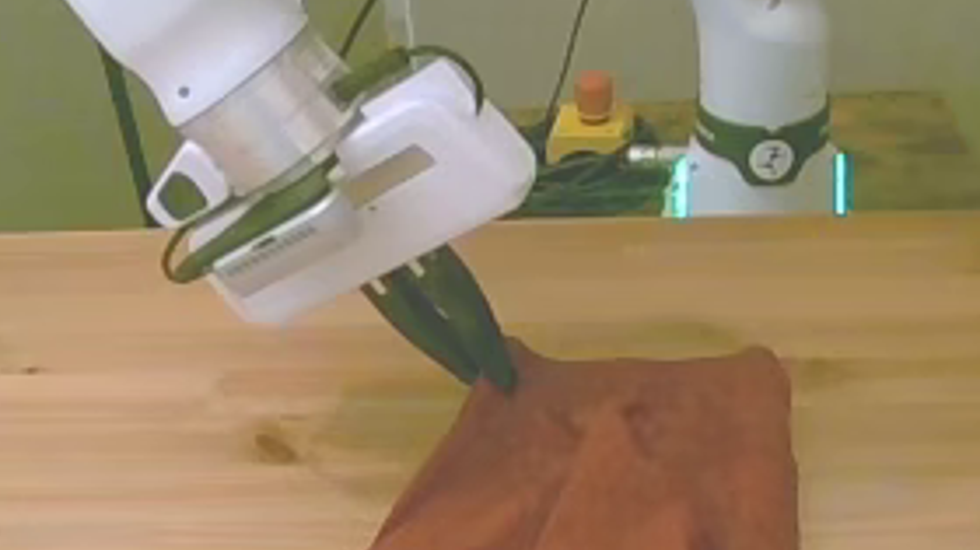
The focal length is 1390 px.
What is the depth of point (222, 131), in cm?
66.4
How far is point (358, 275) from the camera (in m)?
0.73
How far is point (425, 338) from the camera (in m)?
0.76
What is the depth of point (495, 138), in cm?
67.4
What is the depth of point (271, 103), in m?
0.66
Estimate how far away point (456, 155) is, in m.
0.67
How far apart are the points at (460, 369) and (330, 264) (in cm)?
9.3
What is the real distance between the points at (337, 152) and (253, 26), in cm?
7.2
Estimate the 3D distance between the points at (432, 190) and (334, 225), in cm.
6.4
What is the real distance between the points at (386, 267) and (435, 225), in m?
0.06
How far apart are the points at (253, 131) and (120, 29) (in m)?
0.07
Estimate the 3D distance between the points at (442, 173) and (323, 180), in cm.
6.1
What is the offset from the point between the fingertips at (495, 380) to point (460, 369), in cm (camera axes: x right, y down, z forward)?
-1.9, -0.6, -1.3
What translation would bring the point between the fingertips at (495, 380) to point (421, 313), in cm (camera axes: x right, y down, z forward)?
-3.8, -3.7, -2.8
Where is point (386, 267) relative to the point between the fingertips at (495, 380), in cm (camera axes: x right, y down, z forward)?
-5.6, -6.1, -3.9
